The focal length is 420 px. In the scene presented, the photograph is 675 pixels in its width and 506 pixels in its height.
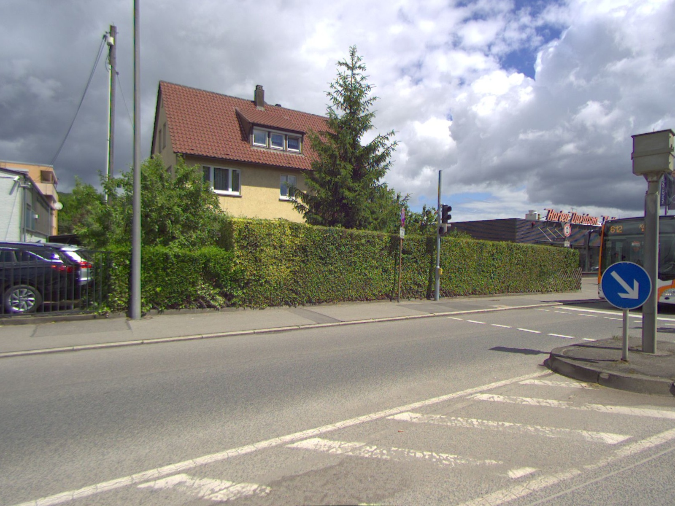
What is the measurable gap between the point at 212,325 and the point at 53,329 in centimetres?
274

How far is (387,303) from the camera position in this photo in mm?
11897

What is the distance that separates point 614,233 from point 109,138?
15.4m

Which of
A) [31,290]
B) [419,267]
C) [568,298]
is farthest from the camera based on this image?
[568,298]

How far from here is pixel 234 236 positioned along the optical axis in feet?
33.8

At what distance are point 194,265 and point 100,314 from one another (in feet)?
6.94

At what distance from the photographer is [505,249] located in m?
16.4

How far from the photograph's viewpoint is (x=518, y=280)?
55.6 ft

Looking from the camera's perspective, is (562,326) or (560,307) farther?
(560,307)

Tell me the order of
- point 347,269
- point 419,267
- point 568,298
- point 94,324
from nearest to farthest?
point 94,324 → point 347,269 → point 419,267 → point 568,298

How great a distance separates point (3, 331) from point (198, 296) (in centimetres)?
362

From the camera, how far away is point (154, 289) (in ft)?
30.8

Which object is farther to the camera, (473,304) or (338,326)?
(473,304)

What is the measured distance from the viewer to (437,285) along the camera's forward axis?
47.1 feet

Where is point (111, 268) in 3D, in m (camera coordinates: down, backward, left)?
(0.31, -8.94, 4.77)

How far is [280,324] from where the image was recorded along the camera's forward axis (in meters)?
8.85

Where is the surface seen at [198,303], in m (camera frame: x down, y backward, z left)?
(1.17, -10.07, 3.33)

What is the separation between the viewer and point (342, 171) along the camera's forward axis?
15.2 m

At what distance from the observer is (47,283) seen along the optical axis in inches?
357

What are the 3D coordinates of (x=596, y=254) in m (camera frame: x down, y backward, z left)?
(0.06, -14.09, -8.97)

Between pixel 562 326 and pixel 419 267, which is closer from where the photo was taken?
pixel 562 326

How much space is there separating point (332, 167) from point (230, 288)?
285 inches

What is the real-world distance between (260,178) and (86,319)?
16.8 m
